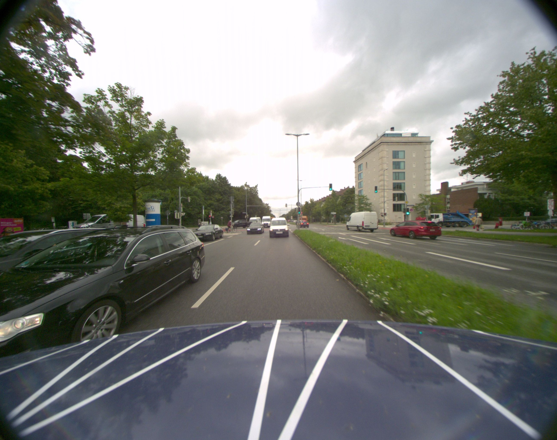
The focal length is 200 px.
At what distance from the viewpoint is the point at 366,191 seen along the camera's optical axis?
60.9 meters

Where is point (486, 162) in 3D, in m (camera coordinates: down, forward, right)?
(-4.15, 13.73, 14.54)

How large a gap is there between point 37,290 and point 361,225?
85.5 feet

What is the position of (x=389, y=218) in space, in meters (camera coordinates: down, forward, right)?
(-1.01, 51.81, 29.19)

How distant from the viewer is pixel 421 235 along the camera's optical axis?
14385 mm

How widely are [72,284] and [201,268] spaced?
3.06 metres

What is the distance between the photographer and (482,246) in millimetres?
11722

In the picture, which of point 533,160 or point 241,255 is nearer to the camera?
point 241,255

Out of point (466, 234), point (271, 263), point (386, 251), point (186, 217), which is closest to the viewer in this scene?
point (271, 263)

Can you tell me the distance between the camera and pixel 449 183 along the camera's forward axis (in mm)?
62624

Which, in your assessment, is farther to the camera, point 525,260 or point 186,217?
point 186,217

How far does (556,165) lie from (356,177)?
5867 centimetres

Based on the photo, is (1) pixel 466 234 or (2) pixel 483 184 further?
(2) pixel 483 184

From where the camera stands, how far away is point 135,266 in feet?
11.2

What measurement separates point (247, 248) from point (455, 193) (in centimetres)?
7382

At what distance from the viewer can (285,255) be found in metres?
9.32

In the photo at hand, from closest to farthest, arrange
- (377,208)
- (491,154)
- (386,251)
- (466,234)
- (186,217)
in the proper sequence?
(386,251)
(491,154)
(466,234)
(186,217)
(377,208)

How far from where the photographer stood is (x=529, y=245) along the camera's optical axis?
12179 mm

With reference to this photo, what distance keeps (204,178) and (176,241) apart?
65384 millimetres

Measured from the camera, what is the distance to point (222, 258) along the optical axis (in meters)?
8.74

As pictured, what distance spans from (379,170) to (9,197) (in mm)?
61298

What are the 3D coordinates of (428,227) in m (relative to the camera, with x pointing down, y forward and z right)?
(0.40, 14.06, 10.73)

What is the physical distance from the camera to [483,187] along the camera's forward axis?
52.8m
